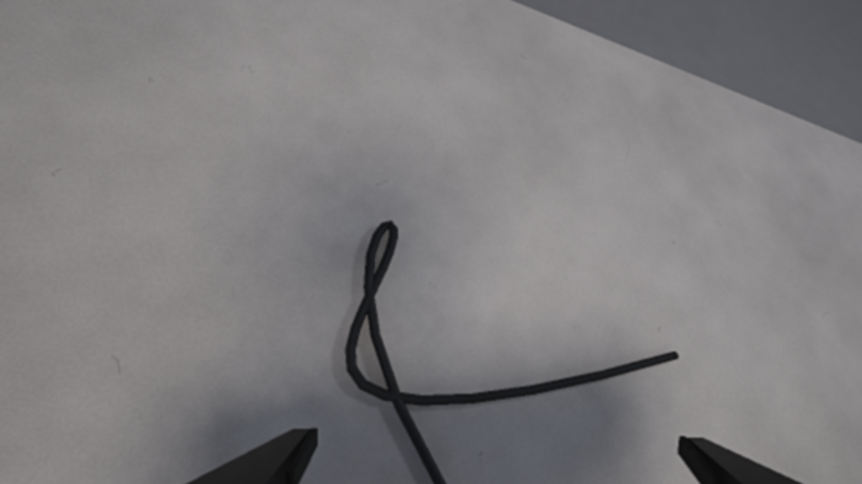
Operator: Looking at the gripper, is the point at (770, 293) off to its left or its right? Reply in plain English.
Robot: The point at (770, 293)? right.
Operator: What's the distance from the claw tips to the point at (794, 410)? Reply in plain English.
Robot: Approximately 0.147 m.
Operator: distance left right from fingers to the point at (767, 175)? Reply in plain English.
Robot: I'd say 0.144 m to the right.
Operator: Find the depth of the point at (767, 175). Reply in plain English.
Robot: It's 0.234 m away.
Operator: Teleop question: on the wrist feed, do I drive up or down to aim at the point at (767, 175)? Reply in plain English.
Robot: Looks like up.
